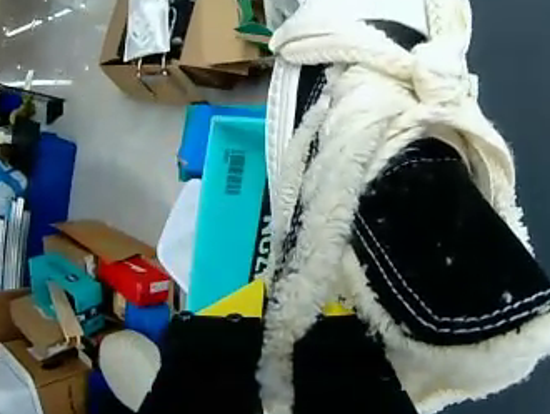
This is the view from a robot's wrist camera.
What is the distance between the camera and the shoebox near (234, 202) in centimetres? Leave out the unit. 32
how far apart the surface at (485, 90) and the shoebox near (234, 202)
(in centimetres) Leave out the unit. 28
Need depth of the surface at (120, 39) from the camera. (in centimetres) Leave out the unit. 109
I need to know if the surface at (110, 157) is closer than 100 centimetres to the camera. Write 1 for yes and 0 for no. 0
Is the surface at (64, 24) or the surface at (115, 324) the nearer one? surface at (115, 324)
